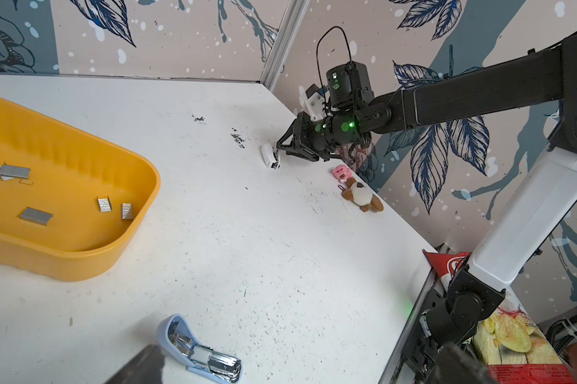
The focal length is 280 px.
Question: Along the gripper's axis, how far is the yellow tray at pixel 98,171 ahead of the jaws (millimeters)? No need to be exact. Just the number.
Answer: 301

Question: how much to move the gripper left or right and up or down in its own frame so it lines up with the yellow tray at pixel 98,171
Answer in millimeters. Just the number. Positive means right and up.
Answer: -269, -55

